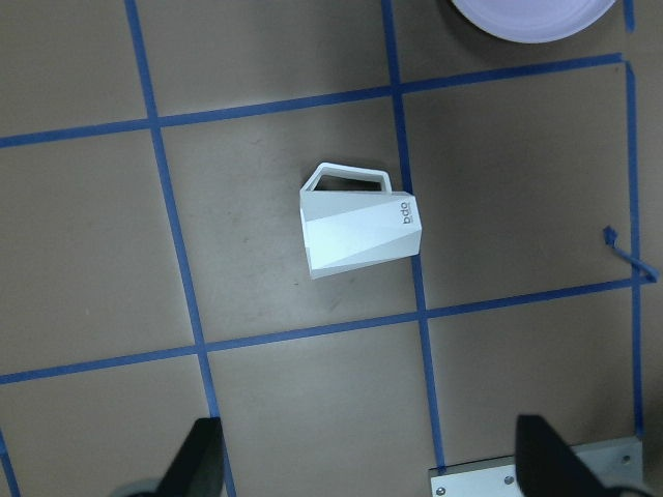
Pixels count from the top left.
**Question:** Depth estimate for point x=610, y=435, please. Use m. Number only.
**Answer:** 0.57

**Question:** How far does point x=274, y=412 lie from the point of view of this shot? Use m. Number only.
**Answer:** 0.53

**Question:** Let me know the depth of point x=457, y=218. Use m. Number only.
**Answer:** 0.51

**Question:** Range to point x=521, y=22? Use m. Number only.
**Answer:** 0.46

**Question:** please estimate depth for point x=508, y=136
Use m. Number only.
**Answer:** 0.49

